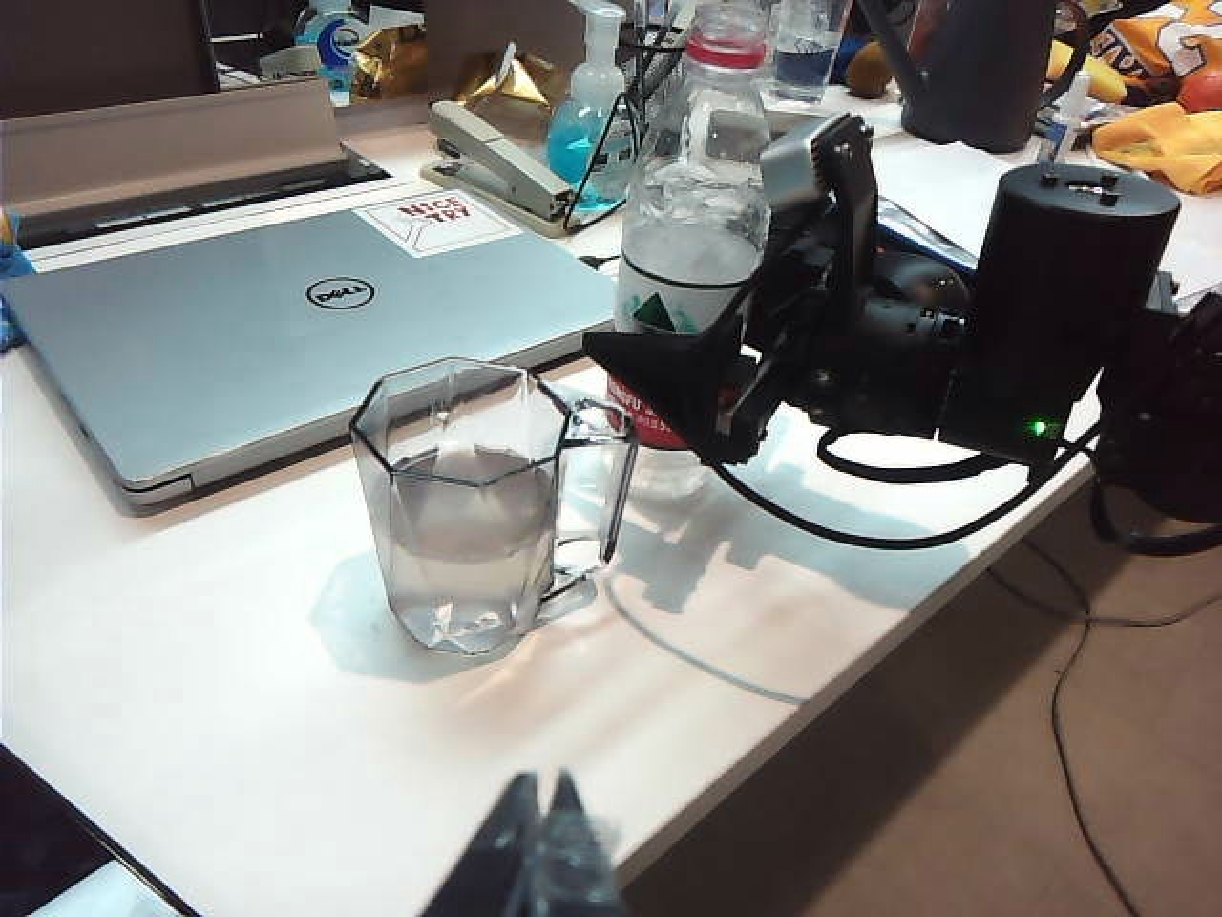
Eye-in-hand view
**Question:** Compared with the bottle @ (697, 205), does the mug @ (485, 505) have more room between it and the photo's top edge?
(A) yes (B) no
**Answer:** A

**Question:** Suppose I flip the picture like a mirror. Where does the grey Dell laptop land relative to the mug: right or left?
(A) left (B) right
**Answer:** B

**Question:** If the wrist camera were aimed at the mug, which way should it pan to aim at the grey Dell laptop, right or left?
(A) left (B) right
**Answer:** A

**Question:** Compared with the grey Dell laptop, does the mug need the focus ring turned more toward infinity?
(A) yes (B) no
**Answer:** B

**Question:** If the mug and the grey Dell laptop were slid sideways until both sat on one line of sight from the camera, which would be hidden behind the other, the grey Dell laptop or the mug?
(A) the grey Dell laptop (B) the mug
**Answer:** A

